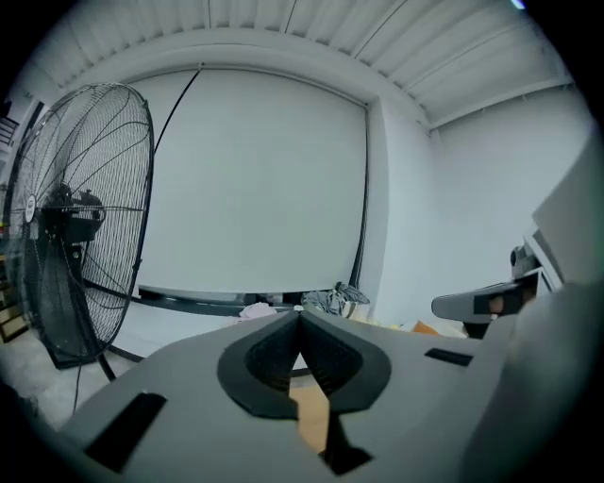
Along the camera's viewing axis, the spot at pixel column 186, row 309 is 766 mm out.
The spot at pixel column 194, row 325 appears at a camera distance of 674 mm.
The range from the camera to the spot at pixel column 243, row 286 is 812 mm.
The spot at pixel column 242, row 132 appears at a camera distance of 743 mm.
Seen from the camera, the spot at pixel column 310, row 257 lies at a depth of 954 mm.
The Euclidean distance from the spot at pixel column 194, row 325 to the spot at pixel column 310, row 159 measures 1316 mm.
